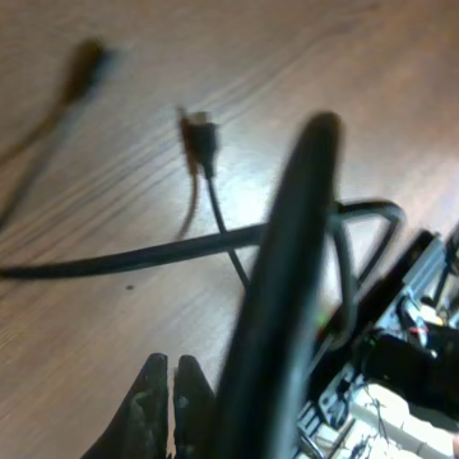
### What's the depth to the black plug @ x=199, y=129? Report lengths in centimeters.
The camera is 32.3 centimeters from the black plug @ x=199, y=129.

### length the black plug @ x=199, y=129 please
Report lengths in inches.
1.8 inches end to end.

